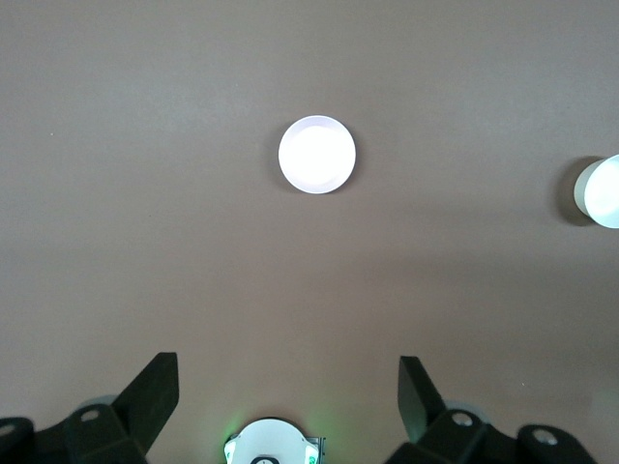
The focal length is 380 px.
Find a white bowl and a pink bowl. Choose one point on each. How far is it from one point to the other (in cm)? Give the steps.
White bowl: pixel (603, 189), depth: about 59.1 cm
Pink bowl: pixel (317, 155), depth: about 62.3 cm
Offset in the image plane: about 45.8 cm
Depth offset = 62.3 - 59.1 = 3.2 cm
Total distance = sqrt(offset in the image plane^2 + depth offset^2) = sqrt(45.8^2 + 3.2^2) = 45.9 cm
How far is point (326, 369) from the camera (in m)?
0.719
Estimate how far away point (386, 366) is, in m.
0.713
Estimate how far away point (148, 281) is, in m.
0.689
